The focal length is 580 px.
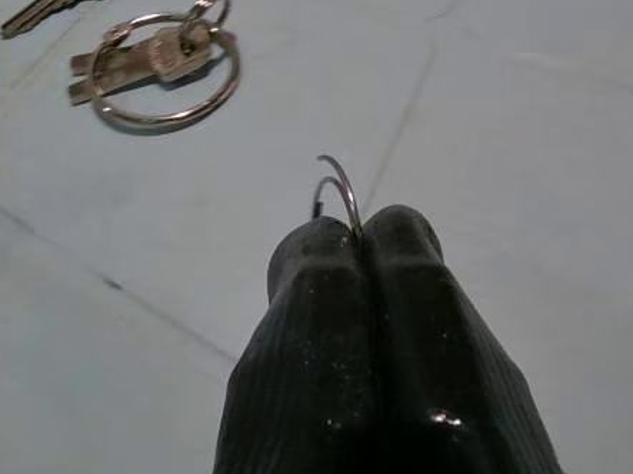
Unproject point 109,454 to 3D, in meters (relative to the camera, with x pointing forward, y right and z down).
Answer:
(0.109, -0.039, 0.041)

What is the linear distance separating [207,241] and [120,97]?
0.185 ft

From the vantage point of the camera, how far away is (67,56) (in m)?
0.168

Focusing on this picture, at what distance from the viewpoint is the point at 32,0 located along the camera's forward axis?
7.21 inches

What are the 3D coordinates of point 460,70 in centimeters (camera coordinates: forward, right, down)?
(15.4, 3.9, -4.5)

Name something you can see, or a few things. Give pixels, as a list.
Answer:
- large-ring keys (155, 64)
- thin key ring (342, 192)

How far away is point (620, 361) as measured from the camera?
11.2 centimetres

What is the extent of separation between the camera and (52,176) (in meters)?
0.145

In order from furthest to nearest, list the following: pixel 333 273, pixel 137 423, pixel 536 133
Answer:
pixel 536 133 → pixel 137 423 → pixel 333 273

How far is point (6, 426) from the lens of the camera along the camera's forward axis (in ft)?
0.373

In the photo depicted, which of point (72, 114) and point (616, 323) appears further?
point (72, 114)

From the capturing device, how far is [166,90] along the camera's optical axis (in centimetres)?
15.7

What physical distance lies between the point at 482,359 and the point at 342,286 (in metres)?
0.018

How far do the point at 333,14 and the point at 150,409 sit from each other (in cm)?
12.0

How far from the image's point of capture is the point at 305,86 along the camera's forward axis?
0.155 m

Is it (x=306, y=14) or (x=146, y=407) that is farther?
(x=306, y=14)

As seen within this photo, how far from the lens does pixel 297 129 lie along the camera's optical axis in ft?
0.481

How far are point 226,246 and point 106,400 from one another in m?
0.040
